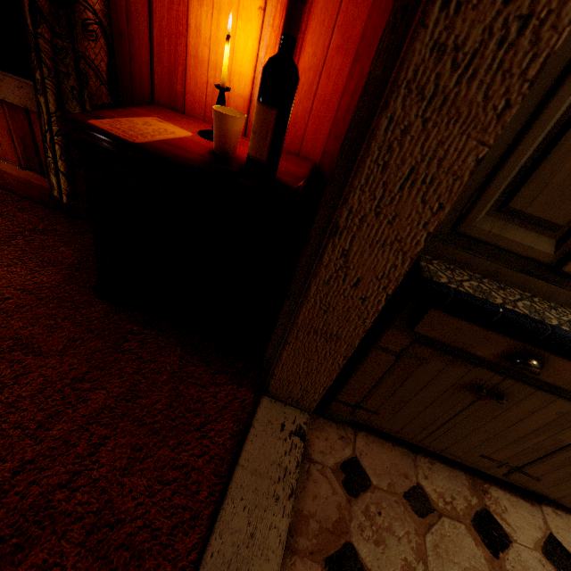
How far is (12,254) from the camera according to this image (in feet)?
4.87

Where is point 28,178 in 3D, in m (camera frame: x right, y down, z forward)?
(-1.58, -0.66, 1.76)

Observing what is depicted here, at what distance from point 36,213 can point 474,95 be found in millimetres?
2274

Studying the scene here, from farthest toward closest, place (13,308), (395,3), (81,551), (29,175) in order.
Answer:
(29,175) → (13,308) → (81,551) → (395,3)

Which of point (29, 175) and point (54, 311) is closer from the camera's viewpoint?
point (54, 311)

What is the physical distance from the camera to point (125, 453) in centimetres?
97

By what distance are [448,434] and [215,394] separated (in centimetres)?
94

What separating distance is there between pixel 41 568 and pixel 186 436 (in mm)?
449

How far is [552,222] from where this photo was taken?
2.42 feet

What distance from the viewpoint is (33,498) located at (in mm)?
833

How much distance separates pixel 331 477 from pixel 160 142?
1.35 metres

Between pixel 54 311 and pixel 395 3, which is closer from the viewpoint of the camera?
pixel 395 3

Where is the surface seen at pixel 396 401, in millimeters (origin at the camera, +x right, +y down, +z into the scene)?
(415, 431, 1065)

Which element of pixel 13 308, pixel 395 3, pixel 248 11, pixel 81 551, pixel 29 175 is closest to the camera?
pixel 395 3

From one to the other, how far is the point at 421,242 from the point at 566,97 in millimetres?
405

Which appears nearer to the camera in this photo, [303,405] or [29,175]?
[303,405]

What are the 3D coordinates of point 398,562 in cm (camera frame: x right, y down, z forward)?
(37, 92, 95)

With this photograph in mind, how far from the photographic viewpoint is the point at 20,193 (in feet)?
6.04

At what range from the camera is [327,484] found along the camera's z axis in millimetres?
1065

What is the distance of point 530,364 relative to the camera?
0.77m

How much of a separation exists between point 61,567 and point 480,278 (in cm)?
139

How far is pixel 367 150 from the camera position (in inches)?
23.8

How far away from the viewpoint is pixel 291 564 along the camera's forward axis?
0.87m
